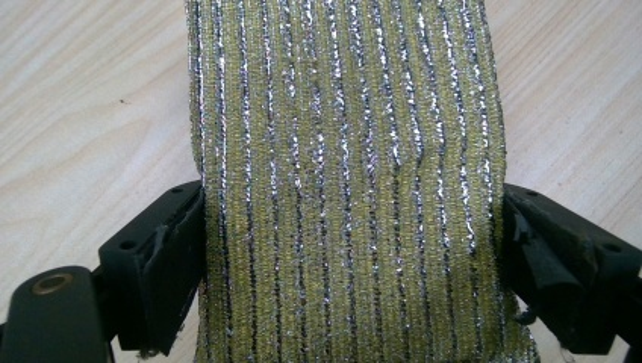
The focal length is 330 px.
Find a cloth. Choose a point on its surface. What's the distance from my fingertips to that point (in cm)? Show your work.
Where the fingertips would meet: at (349, 203), depth ≈ 11.4 cm
Cloth: at (349, 132), depth ≈ 8.3 cm
Forward = object depth - fingertip depth = 8.3 - 11.4 = -3.1 cm
Right of the fingertips ≈ -0.3 cm
Down from the fingertips ≈ -2.0 cm
Total distance = √(forward² + right² + down²) = √((-3.1)² + (-0.3)² + (-2.0)²) = 3.7 cm
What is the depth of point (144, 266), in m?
0.06
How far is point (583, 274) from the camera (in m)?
0.06
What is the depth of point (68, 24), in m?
0.15
